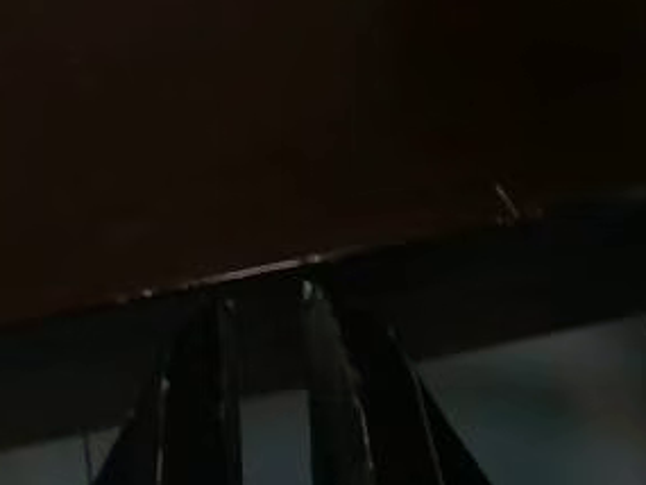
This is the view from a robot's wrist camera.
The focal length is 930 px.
- Report the depth value at the spot at <171, 354>.
(A) 7 inches
(B) 4 inches
(C) 2 inches
- (B)
- Would the spot at <309, 248> be more than 2.1 inches from the camera in this shot?
(A) No
(B) Yes
- (B)
- Say the depth of the spot at <205, 461>.
(A) 3 inches
(B) 1 inch
(C) 2 inches
- (A)
- How far off is the spot at <132, 454> from whoever took this picture?
(A) 2 inches
(B) 3 inches
- (B)
- From the camera, how far is the spot at <332, 327>?
(A) 13 inches
(B) 7 inches
(C) 4 inches
(D) 24 inches
- (C)
